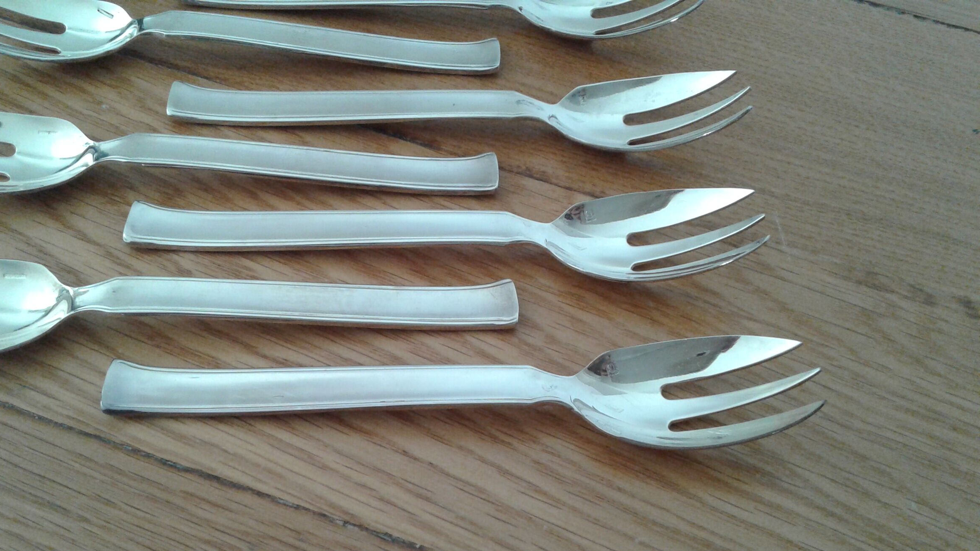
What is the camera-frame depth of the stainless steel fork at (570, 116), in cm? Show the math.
Opposite edges: (185, 120), (750, 109)
Actual span across the line of sight ≈ 15.4 cm
Span in pixels = √((750 - 185)² + (120 - 109)²) = 565 px
Focal length ≈ 900 px
Distance = focal length · actual span / span in pixels = 900 · 15.4 / 565 = 24.5 cm
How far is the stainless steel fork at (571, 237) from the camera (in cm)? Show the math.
Opposite edges: (122, 238), (762, 217)
Actual span across the line of sight ≈ 15.8 cm
Span in pixels = √((762 - 122)² + (238 - 217)²) = 640 px
Distance = focal length · actual span / span in pixels = 900 · 15.8 / 640 = 22.2 cm
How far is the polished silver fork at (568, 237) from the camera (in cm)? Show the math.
Opposite edges: (121, 237), (762, 216)
Actual span across the line of sight ≈ 15.8 cm
Span in pixels = √((762 - 121)² + (237 - 216)²) = 641 px
Distance = focal length · actual span / span in pixels = 900 · 15.8 / 641 = 22.2 cm
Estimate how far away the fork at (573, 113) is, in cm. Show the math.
Opposite edges: (192, 121), (750, 110)
Actual span across the line of sight ≈ 15.2 cm
Span in pixels = √((750 - 192)² + (121 - 110)²) = 558 px
Distance = focal length · actual span / span in pixels = 900 · 15.2 / 558 = 24.5 cm
